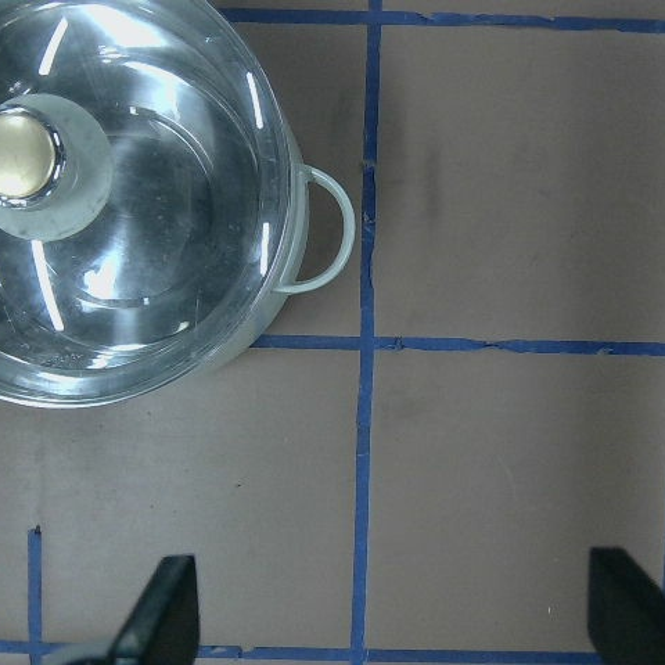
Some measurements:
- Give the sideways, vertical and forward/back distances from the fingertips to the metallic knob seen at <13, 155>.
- 15.4 cm left, 12.0 cm up, 13.2 cm forward
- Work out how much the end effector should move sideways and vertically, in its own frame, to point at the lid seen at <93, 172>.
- 12.9 cm left, 11.7 cm up
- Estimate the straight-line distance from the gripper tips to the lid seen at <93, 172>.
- roughly 23.5 cm
